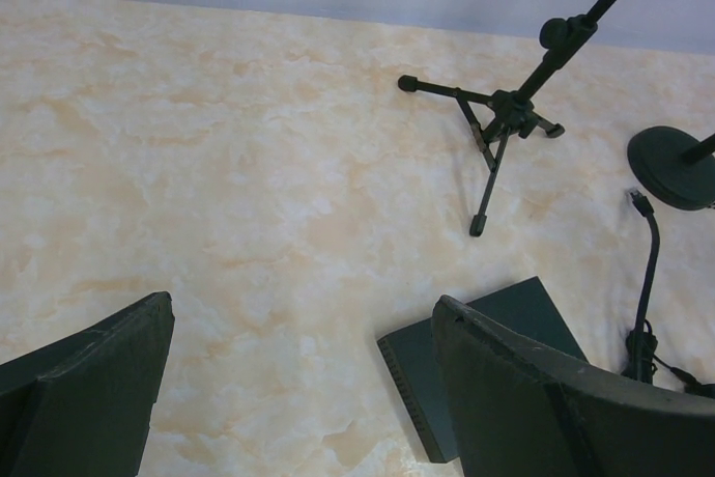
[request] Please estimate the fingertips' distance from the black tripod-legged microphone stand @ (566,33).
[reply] 332 mm
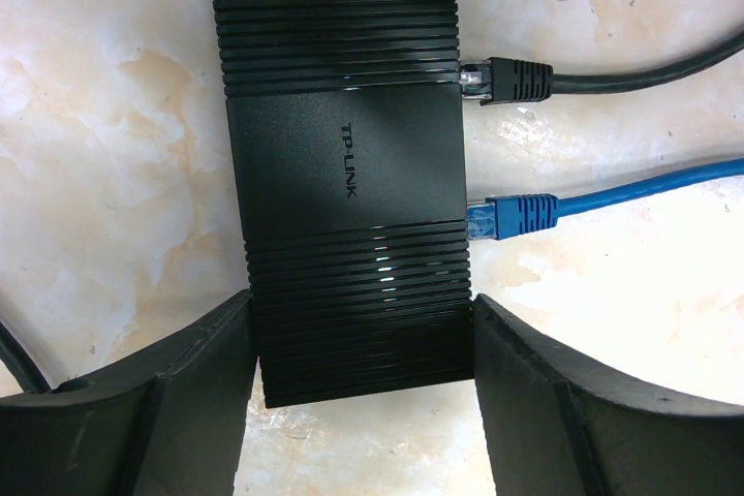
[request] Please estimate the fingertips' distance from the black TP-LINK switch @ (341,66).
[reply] 74 mm
